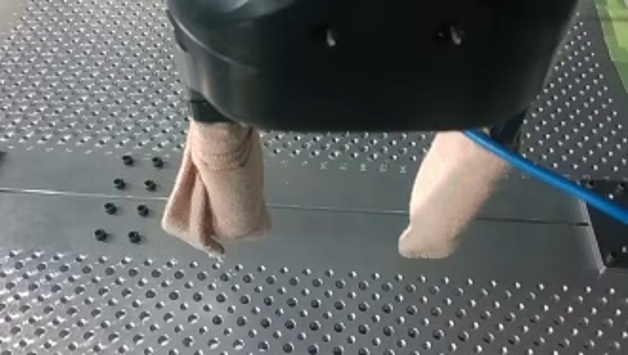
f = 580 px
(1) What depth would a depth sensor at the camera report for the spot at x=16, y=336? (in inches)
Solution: 18 inches.
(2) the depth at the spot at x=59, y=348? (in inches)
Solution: 18 inches.
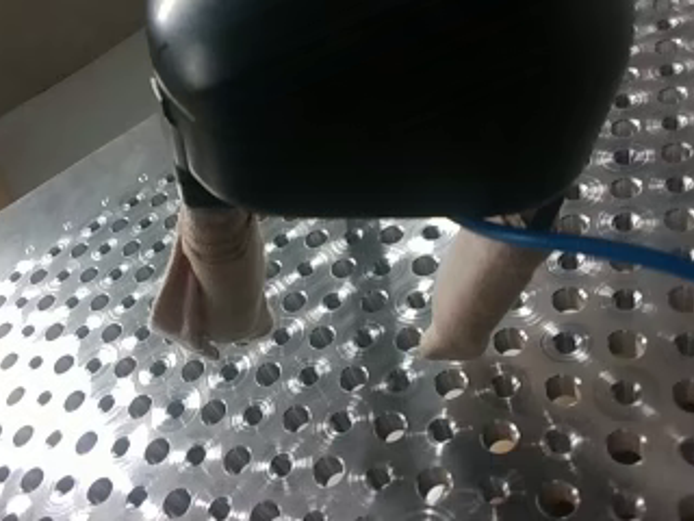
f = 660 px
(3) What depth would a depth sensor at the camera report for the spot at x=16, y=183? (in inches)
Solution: 71 inches.
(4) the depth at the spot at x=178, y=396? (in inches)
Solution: 8 inches.
